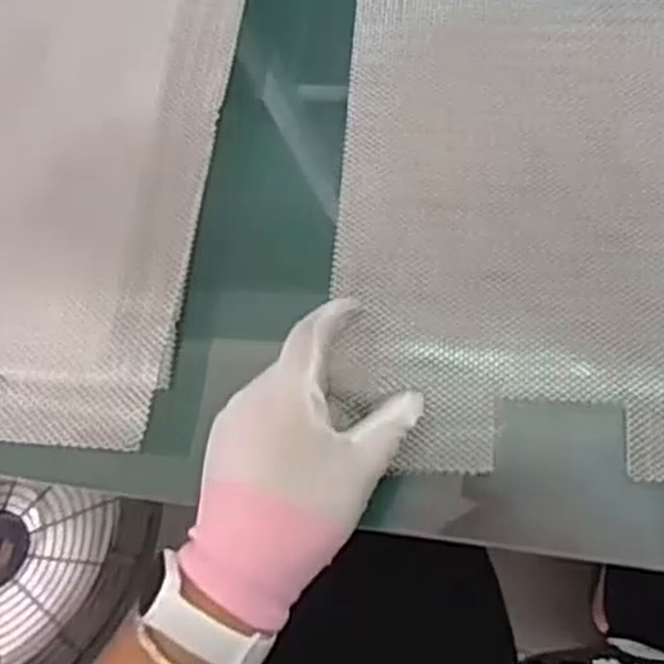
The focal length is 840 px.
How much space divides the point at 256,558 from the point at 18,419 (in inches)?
7.13

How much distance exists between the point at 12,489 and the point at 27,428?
1.785ft

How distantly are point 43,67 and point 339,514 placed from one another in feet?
1.223

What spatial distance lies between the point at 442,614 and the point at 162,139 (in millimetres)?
446

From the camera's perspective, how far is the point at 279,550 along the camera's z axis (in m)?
0.417

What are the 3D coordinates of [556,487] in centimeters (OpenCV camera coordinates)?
(19.4, 12.8, 72.9)

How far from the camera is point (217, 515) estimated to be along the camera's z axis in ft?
1.422

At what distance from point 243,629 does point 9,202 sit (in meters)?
0.318

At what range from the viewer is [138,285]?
0.520 meters

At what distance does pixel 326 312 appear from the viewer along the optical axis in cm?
45.2

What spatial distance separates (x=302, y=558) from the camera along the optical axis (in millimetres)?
422

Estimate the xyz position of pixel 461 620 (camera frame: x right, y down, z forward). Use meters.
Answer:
(0.111, 0.229, 0.731)

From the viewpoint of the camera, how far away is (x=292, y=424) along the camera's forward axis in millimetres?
418

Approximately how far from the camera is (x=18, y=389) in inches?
20.38

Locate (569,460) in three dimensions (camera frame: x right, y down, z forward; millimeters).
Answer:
(208, 107, 733)

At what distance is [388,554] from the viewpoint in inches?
29.08

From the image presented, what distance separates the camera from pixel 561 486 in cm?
72.8
